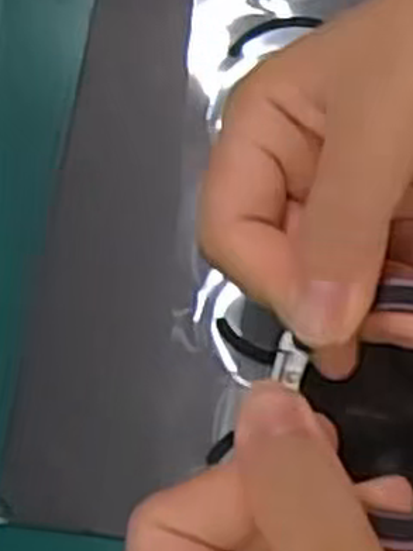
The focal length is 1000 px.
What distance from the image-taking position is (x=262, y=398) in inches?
8.42

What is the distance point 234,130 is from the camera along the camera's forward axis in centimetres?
24.7

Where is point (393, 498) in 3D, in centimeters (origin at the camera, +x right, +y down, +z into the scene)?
(4.0, 4.6, 21.5)

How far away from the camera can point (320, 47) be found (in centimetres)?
24.4

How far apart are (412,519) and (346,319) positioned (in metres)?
0.04

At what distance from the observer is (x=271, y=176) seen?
9.46 inches

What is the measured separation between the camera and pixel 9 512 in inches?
12.49

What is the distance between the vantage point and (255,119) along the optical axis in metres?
0.24

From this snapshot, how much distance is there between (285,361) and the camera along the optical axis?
22.6 centimetres

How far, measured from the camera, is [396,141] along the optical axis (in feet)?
0.72

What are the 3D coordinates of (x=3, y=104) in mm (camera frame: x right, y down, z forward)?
(-70, -59, 346)

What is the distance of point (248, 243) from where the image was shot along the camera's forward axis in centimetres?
23.5

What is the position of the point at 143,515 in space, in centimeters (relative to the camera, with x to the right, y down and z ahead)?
(-1.3, 5.0, 22.1)
